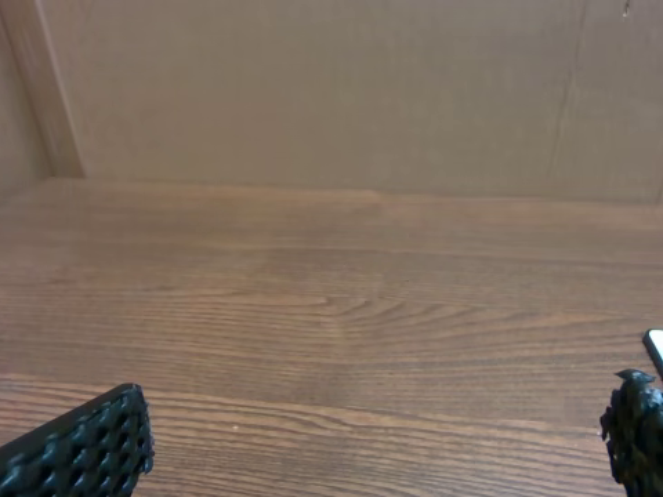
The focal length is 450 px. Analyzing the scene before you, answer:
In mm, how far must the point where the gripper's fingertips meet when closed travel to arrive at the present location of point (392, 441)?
203

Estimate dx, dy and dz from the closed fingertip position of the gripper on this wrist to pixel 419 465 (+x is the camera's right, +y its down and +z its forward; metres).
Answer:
(0.045, 0.094, 0.165)

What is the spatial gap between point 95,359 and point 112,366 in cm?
1.7

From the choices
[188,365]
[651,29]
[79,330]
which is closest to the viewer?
[188,365]

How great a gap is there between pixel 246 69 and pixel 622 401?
563mm

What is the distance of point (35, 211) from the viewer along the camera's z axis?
0.597 metres

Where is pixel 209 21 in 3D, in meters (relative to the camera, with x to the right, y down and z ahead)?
(-0.144, -0.270, 0.543)

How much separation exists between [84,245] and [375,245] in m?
0.319

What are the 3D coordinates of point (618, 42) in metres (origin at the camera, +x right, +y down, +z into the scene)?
(0.321, -0.232, 0.476)

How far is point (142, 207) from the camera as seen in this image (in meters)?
0.598

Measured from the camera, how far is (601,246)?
0.461m

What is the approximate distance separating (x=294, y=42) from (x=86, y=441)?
540 millimetres

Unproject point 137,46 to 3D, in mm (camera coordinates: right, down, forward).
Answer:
(-239, -251, 573)

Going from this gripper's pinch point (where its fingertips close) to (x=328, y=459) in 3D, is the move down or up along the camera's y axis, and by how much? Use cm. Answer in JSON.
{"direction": "down", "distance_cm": 9.2}

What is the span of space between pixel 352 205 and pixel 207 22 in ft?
0.910

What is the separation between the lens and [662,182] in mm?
538

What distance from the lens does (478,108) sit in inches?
21.08

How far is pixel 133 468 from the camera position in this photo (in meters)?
0.089

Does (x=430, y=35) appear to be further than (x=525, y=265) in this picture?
Yes

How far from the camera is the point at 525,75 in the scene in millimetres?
509

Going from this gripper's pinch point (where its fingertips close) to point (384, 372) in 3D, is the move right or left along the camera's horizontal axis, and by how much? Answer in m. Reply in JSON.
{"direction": "right", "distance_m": 0.033}

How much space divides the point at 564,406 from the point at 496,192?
35.1cm

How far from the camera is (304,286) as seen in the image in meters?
0.424

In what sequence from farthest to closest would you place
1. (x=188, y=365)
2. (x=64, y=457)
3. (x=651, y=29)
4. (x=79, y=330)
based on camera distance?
(x=651, y=29) > (x=79, y=330) > (x=188, y=365) > (x=64, y=457)

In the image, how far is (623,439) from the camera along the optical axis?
0.279 feet

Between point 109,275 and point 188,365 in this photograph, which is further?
point 109,275

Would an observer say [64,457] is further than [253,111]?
No
